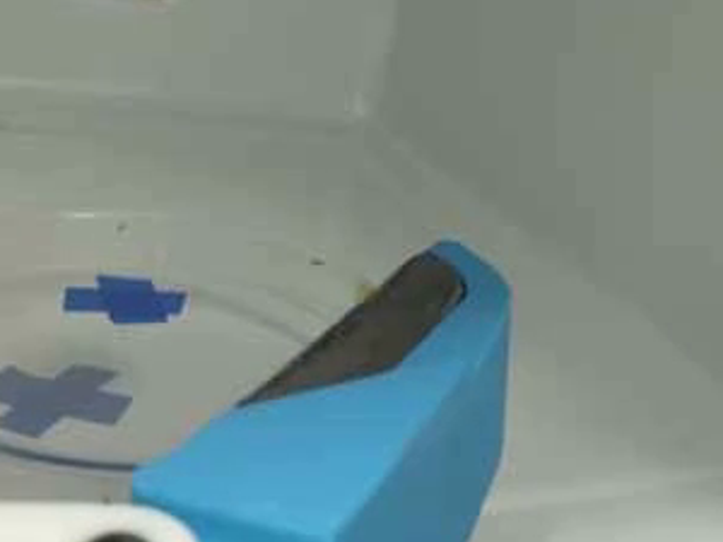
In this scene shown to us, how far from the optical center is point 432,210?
1.104 feet

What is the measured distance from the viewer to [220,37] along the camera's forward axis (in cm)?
38.9

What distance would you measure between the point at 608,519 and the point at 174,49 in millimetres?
253

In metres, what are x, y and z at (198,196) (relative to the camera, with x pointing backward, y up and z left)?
(-0.321, 0.023, 0.049)

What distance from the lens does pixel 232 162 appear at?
348 mm

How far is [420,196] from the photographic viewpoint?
0.345m

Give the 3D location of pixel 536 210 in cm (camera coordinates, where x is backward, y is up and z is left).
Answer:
(-31.8, 1.8, -5.4)

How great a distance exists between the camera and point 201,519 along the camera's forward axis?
0.075 m

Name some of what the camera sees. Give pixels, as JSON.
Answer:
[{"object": "petri dish", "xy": [32, 328]}]

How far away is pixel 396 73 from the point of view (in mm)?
399

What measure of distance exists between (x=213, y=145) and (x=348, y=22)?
0.080 metres

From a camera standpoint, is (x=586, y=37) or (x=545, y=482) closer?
(x=545, y=482)

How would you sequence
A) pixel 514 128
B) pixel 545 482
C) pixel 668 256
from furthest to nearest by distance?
pixel 514 128 > pixel 668 256 > pixel 545 482

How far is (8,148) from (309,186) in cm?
9.1

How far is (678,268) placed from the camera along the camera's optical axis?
261 mm

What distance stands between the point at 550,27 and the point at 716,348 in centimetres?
11.5

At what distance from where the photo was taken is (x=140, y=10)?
0.376 meters
